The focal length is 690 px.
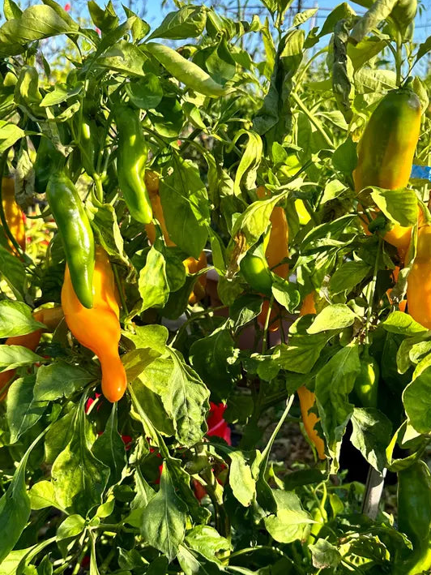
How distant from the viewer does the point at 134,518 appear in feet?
2.36

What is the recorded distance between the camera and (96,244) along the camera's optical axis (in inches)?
26.6

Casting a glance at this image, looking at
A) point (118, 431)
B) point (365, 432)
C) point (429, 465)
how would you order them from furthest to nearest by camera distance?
point (429, 465) → point (118, 431) → point (365, 432)

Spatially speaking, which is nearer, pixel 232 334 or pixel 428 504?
pixel 428 504

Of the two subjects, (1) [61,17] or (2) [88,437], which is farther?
(2) [88,437]

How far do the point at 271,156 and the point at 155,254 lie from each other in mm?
201

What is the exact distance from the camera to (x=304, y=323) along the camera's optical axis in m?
0.70

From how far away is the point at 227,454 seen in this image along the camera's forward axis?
0.81 meters

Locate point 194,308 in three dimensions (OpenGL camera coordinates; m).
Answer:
(-0.03, -0.03, -0.96)

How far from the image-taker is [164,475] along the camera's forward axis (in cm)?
71

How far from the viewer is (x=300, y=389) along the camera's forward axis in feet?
2.62

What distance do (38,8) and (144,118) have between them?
0.54ft

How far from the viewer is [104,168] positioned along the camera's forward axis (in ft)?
2.25

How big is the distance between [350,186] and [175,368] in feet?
0.83

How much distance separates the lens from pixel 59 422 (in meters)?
0.70

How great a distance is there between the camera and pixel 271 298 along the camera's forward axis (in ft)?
2.48

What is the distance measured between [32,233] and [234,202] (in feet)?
5.33

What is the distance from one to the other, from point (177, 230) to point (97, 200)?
10 cm

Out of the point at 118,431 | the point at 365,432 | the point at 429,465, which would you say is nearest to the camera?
the point at 365,432

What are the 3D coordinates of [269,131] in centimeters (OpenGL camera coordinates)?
(6, 18, -79)

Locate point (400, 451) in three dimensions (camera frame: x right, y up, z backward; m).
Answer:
(0.28, -0.25, -1.04)

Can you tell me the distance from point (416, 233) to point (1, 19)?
2.62 metres
